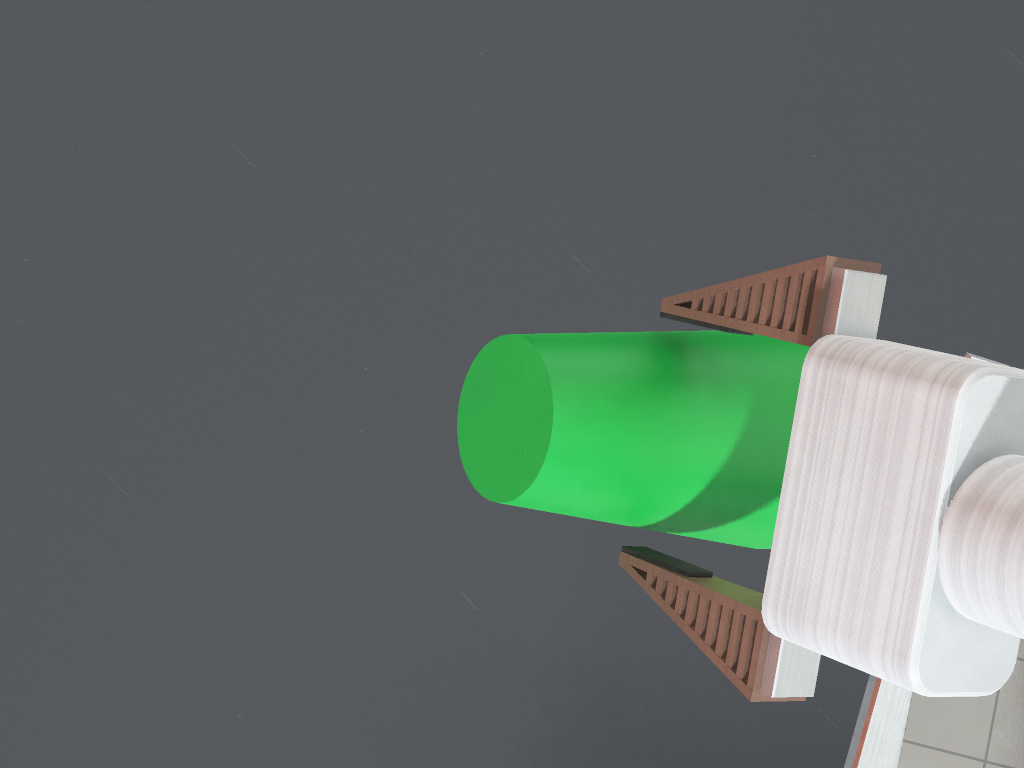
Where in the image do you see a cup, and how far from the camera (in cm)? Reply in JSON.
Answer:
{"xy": [635, 428], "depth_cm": 60.7}

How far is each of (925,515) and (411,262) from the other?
1201mm

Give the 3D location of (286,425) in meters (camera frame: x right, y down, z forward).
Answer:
(-0.182, 0.034, 1.654)

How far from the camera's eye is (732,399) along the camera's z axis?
626 millimetres

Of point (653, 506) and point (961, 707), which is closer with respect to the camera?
point (653, 506)

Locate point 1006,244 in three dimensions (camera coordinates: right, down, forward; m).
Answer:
(0.412, -0.116, 1.707)

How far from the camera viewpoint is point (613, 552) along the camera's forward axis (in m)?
1.630

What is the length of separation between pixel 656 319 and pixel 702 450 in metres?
1.069

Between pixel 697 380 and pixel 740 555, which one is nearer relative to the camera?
pixel 697 380

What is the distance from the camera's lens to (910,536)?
51.9cm

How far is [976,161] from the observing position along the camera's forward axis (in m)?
1.727

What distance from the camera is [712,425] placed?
2.036ft

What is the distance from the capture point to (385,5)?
5.765 ft

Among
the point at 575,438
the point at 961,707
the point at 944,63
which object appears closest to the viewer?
the point at 575,438

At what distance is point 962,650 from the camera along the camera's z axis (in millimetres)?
524

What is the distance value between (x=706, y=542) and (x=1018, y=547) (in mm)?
1150

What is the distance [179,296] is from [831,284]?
1.174 m

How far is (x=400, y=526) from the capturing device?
1.633 metres
